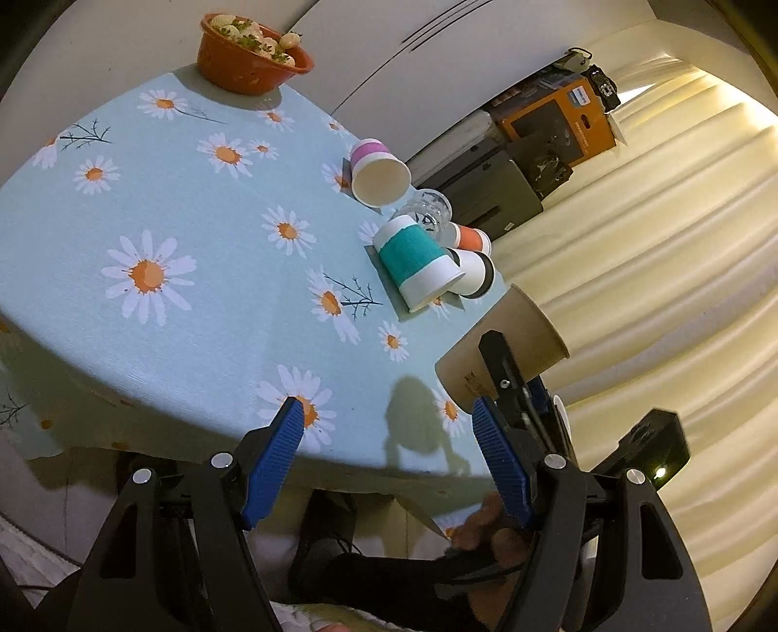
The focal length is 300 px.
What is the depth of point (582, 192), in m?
1.089
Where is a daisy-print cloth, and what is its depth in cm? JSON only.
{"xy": [193, 272], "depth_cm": 16.4}
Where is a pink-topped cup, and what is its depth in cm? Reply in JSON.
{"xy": [379, 176], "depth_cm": 33.8}
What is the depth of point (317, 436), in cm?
18.7
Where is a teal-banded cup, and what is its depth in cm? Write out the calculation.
Position in the image: (422, 271)
Edge pixels: (383, 226), (440, 295)
Size in pixels = √((440 - 383)² + (295 - 226)²) = 89 px
Actual size ≈ 9.6 cm
Distance from the camera = focal length × actual size / size in pixels = 300 × 9.6 / 89 = 32.4 cm
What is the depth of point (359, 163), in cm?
32.6
